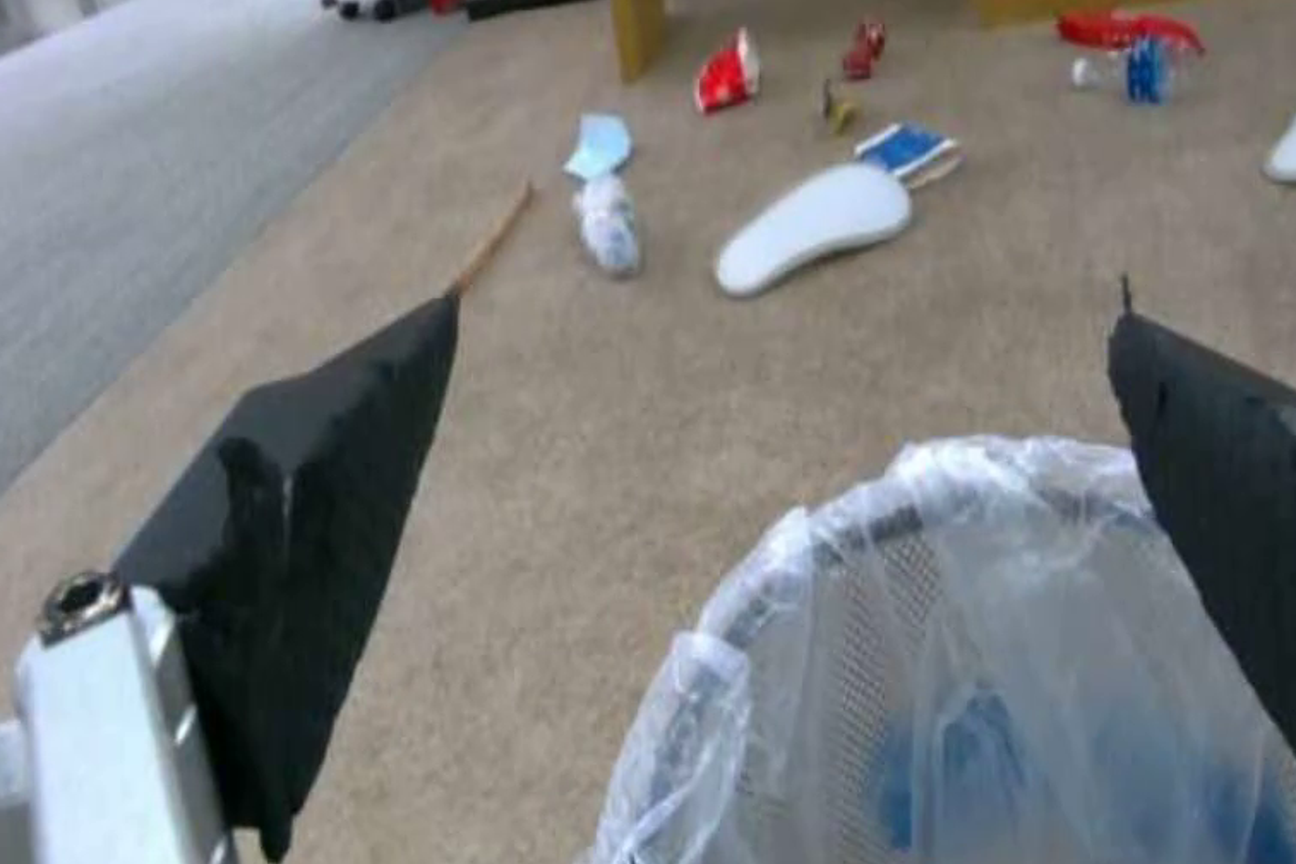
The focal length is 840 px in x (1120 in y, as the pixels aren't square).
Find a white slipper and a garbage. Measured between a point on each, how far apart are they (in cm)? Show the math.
White slipper: pixel (854, 204), depth ≈ 98.1 cm
Garbage: pixel (729, 79), depth ≈ 137.8 cm
Gap across the image ≈ 25.1 cm
Depth gap = 137.8 − 98.1 = 39.7 cm
Straight-line distance = √(gap across the image² + depth gap²) = √(25.1² + 39.7²) = 47.0 cm
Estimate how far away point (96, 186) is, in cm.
168.3
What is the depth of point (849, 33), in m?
1.57
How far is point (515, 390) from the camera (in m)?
0.88
